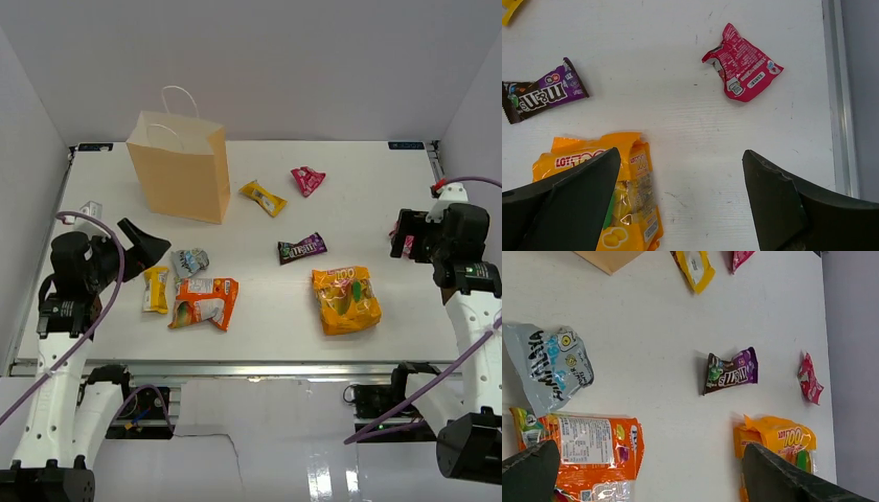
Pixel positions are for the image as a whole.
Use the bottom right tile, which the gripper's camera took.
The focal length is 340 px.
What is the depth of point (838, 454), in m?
0.836
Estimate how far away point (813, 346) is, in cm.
77.1
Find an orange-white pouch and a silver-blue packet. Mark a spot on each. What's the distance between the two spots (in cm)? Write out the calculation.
Orange-white pouch: at (586, 468), depth ≈ 32.4 cm
Silver-blue packet: at (551, 366), depth ≈ 32.7 cm
Gap across the image ≈ 10.4 cm
Depth gap = 32.7 - 32.4 = 0.3 cm
Distance = sqrt(gap across the image^2 + depth gap^2) = sqrt(10.4^2 + 0.3^2) = 10.4 cm
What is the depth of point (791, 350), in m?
0.699
